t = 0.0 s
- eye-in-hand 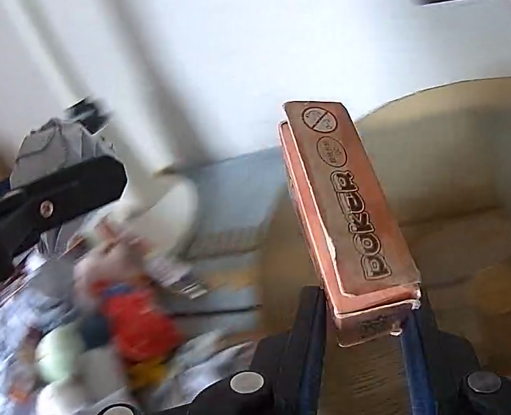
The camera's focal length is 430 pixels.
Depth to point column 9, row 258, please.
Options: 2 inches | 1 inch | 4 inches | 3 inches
4 inches
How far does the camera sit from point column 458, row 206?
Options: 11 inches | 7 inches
11 inches
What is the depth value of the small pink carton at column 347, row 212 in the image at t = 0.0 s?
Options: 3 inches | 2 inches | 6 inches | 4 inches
4 inches
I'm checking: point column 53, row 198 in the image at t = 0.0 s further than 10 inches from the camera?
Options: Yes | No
No
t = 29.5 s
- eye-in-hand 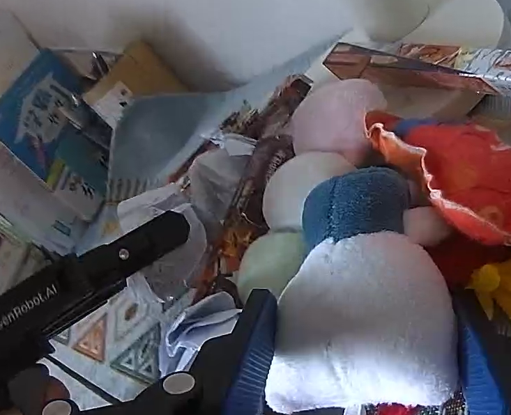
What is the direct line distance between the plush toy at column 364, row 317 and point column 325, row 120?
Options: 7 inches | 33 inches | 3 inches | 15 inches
3 inches
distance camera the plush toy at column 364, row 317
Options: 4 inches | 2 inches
4 inches
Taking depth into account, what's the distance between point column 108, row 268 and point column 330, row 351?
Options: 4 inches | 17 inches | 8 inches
4 inches
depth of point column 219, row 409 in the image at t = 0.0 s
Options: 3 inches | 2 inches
3 inches
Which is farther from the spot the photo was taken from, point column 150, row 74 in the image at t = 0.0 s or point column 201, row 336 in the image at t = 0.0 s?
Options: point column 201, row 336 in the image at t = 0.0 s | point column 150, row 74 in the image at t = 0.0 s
point column 150, row 74 in the image at t = 0.0 s
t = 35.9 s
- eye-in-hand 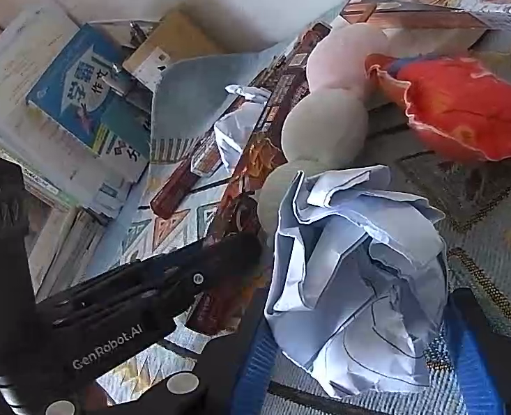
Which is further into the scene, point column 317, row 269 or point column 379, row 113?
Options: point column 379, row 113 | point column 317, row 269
point column 379, row 113
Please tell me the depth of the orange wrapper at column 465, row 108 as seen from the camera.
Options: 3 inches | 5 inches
5 inches
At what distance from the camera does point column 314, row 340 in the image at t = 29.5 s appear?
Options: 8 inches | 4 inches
4 inches
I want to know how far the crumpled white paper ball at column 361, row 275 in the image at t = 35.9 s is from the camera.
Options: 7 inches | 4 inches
4 inches
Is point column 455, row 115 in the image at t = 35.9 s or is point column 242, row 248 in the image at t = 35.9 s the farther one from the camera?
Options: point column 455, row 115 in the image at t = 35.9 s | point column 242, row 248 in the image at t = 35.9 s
point column 242, row 248 in the image at t = 35.9 s
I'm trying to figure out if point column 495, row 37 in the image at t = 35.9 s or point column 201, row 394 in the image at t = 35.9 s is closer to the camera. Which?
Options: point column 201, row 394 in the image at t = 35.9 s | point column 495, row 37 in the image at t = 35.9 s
point column 201, row 394 in the image at t = 35.9 s
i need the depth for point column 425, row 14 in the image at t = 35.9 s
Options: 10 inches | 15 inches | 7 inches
7 inches
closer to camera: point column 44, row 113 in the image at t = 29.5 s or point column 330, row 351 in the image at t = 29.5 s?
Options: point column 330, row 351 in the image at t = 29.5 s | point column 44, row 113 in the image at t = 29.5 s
point column 330, row 351 in the image at t = 29.5 s
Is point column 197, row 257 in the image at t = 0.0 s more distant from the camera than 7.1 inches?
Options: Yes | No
Yes
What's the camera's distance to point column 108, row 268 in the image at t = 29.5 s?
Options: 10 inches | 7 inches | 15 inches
7 inches
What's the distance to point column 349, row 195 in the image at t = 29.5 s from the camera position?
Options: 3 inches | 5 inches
5 inches
